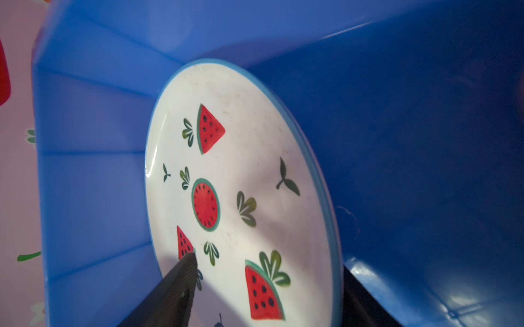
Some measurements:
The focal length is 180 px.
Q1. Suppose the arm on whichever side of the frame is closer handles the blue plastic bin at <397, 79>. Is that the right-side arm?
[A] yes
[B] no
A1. [A]

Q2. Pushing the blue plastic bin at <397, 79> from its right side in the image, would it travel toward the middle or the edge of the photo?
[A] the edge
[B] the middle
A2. [B]

